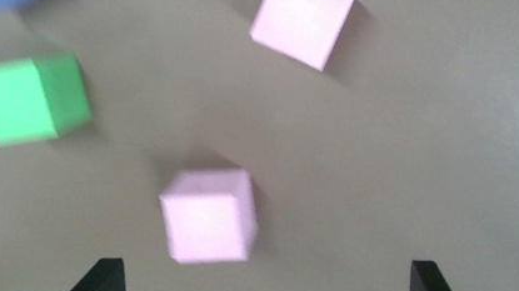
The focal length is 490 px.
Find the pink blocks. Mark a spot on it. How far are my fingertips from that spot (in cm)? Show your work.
Where the fingertips would meet: at (267, 288), depth ~ 16.4 cm
Pink blocks: at (209, 214), depth ~ 41.0 cm
Forward = object depth - fingertip depth = 41.0 - 16.4 = 24.6 cm
Right of the fingertips ~ -6.4 cm
Down from the fingertips ~ 3.0 cm
Distance = sqrt(forward**2 + right**2 + down**2) = sqrt(24.6**2 + (-6.4)**2 + 3.0**2) = 25.6 cm
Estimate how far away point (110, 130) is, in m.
0.47
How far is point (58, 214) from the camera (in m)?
0.49
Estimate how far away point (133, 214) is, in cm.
48.6
